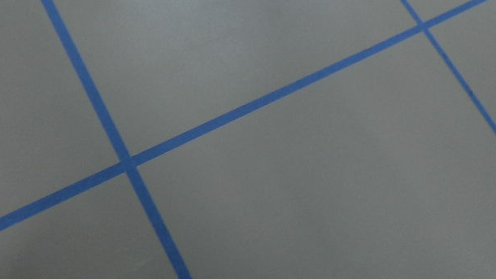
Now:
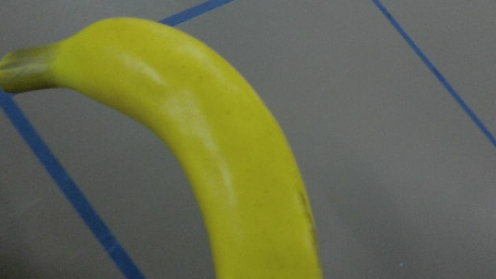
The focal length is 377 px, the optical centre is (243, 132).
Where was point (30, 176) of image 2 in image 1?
[145, 238]
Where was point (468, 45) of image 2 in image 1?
out of view
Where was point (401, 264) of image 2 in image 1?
out of view
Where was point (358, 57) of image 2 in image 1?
[439, 136]
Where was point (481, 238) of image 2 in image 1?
out of view
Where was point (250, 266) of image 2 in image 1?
out of view
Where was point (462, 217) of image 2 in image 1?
out of view
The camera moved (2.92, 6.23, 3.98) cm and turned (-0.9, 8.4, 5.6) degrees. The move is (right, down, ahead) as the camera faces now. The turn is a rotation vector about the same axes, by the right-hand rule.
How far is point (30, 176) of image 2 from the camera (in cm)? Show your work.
In image 1: (145, 238)
Lens distortion: small
With the camera's turn undone = (145, 238) rotated by (0.9, -8.4, -5.6) degrees = (95, 249)
Parallax in y = 249 - 176 = 73 px
Pixels from centre = 249 - 132 = 117 px
Depth = (focal length · move down - pixels from centre · move ahead) / parallax = (377 · 6.23 - 117 · 3.98) / 73 = (2348.71 - 465.66) / 73 = 1883.05 / 73 = 25.8 cm
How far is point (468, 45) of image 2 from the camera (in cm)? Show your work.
In image 1: out of view, so can't triangulate
Depth by eye ≈ 50.9 cm
